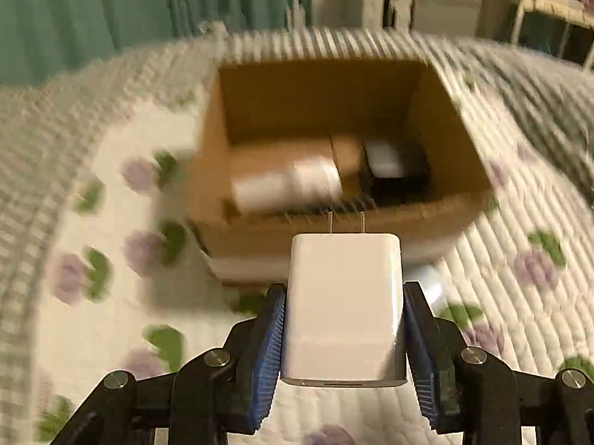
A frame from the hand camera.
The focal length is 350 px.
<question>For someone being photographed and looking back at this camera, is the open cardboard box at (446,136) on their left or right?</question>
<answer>left</answer>
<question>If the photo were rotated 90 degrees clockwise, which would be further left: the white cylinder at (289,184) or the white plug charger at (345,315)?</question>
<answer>the white plug charger</answer>
